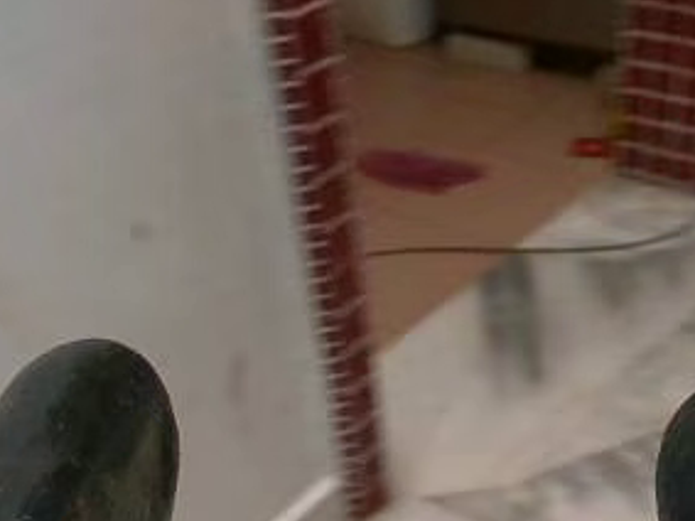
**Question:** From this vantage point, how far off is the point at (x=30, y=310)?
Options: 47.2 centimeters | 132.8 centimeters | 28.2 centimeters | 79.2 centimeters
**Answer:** 79.2 centimeters

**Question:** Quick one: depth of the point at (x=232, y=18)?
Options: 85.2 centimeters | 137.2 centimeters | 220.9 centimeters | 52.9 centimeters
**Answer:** 85.2 centimeters

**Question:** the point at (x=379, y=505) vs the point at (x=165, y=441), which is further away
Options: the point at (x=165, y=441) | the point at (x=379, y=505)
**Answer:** the point at (x=379, y=505)

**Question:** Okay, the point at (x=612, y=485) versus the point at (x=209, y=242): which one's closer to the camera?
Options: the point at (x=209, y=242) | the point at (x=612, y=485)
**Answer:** the point at (x=209, y=242)

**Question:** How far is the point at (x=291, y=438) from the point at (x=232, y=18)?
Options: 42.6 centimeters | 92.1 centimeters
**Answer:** 42.6 centimeters

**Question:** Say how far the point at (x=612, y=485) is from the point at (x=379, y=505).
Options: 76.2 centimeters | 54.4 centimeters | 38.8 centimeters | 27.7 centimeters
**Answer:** 27.7 centimeters

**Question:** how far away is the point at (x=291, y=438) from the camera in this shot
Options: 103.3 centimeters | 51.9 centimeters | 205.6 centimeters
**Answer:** 103.3 centimeters

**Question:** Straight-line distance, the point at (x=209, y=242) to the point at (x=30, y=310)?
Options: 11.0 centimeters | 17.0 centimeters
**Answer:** 17.0 centimeters

